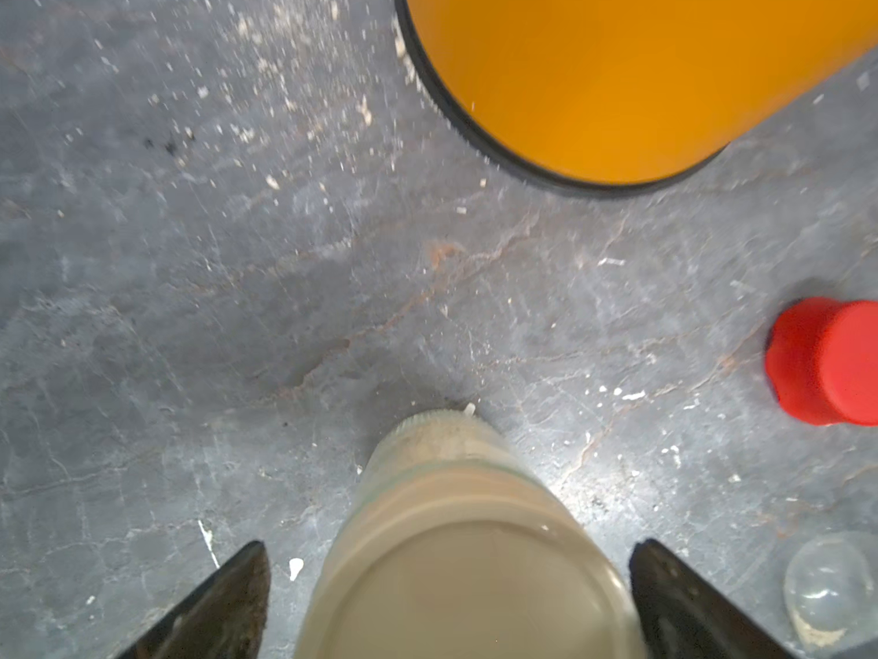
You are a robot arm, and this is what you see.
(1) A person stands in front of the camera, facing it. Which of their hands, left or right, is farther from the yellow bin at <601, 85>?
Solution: Right.
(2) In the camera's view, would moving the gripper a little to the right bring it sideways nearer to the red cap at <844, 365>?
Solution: Yes.
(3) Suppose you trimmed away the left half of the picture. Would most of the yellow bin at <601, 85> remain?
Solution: Yes.
